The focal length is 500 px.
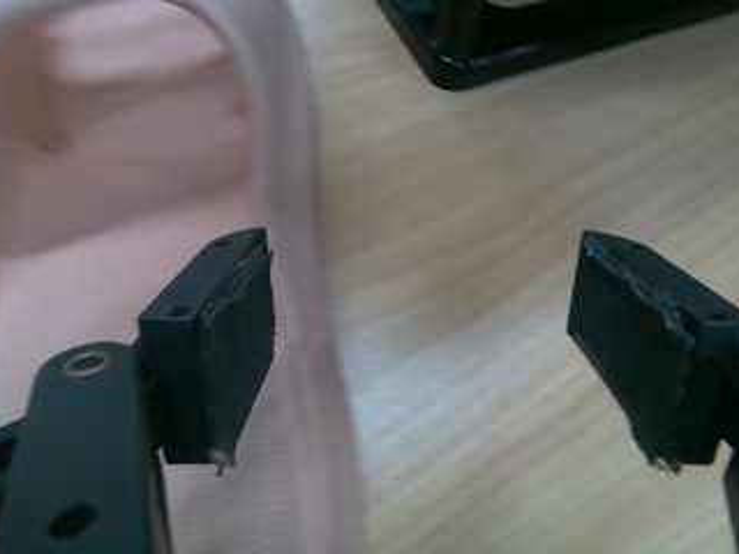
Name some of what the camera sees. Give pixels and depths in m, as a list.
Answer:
- slipper (95, 208): 0.175 m

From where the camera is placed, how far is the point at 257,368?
95 millimetres

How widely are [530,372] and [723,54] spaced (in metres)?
0.188

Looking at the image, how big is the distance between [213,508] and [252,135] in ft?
0.395

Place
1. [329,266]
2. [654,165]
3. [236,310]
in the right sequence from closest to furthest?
[236,310] < [329,266] < [654,165]

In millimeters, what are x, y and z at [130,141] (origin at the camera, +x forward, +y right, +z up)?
(178, -83, 47)

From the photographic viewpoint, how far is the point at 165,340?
73mm

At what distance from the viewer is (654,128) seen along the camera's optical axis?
7.93 inches

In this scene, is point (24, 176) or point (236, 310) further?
point (24, 176)

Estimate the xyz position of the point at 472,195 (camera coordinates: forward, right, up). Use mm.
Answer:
(185, 38, 31)

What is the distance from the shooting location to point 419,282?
16.8cm

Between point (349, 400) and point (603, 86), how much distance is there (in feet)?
0.567

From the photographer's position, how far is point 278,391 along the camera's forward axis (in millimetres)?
152

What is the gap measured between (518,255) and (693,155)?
91 mm

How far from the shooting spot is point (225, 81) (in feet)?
0.609

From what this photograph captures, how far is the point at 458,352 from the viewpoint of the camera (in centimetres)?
15.7

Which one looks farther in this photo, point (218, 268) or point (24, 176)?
point (24, 176)

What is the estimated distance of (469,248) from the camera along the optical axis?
6.88 inches
